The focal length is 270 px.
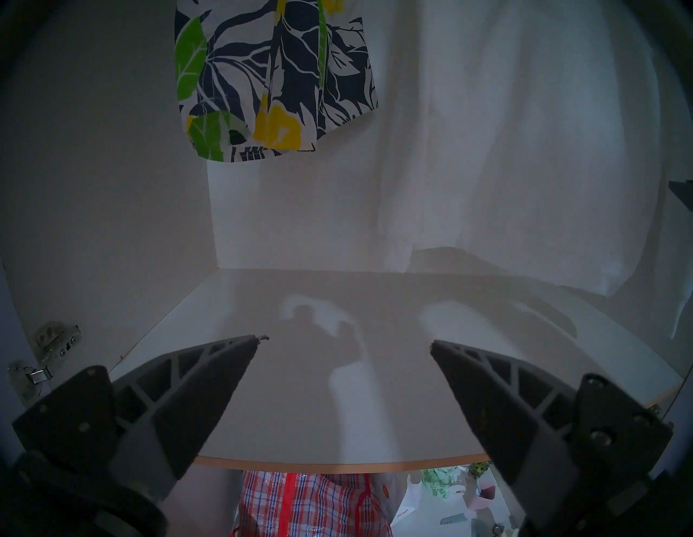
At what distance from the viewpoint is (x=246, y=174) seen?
2.034 feet

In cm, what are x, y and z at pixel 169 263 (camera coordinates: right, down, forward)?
(-33.6, -0.7, 47.6)

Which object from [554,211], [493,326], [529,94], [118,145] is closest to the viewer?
[118,145]

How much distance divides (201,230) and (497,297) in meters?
0.727

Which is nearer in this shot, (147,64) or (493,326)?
(147,64)

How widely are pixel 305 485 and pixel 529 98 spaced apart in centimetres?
99.9

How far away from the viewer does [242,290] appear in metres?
0.583

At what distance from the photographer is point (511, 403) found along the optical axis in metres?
0.064

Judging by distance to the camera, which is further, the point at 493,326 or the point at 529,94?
the point at 529,94

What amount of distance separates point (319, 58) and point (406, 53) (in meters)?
0.323

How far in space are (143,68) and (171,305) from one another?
0.420m

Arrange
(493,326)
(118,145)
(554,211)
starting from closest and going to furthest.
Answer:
(118,145) < (493,326) < (554,211)

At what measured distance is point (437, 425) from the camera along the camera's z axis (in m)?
0.282

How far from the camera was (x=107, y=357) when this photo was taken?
1.010 feet

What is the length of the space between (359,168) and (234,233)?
1.173 feet

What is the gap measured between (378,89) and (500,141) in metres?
0.330

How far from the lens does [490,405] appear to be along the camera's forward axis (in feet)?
0.235

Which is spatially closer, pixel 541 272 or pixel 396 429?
pixel 396 429

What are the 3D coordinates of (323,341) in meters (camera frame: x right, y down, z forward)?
(-0.035, 0.121, 0.424)

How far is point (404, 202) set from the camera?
0.662 meters

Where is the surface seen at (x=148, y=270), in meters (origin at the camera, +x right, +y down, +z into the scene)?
(-0.333, 0.006, 0.412)

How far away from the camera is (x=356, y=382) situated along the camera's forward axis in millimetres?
345

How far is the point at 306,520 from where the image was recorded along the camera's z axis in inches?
15.79
